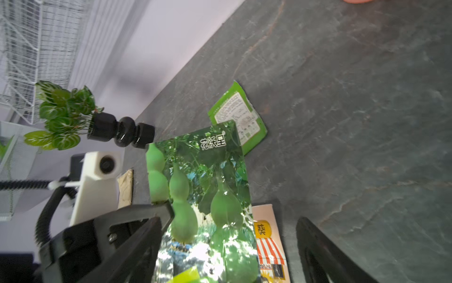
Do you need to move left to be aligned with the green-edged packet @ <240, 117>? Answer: no
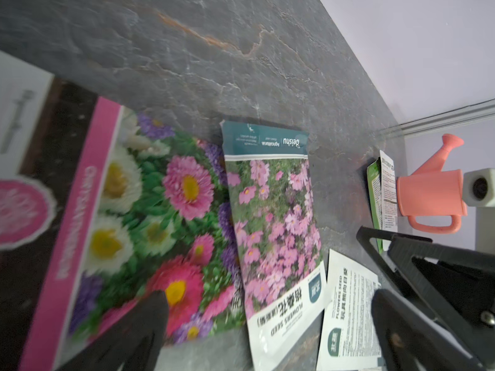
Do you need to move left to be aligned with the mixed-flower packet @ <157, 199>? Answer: yes
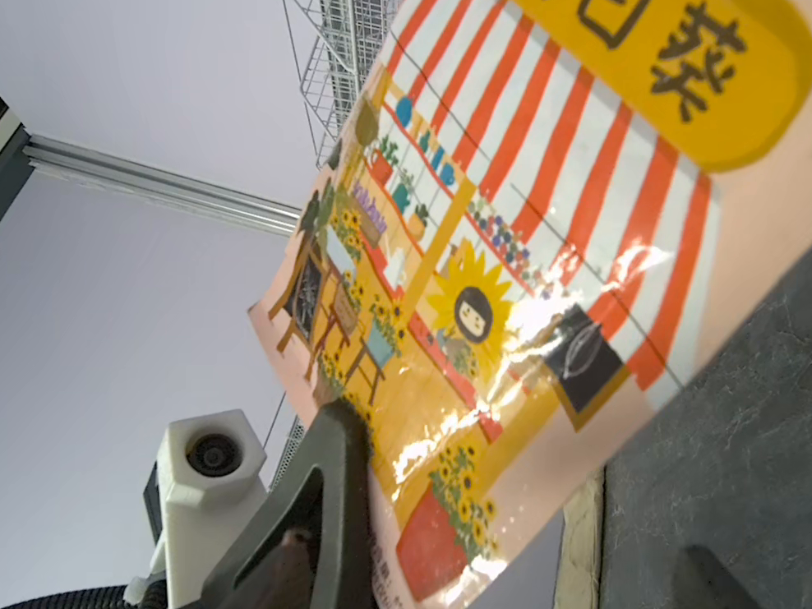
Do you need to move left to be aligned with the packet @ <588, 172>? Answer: no
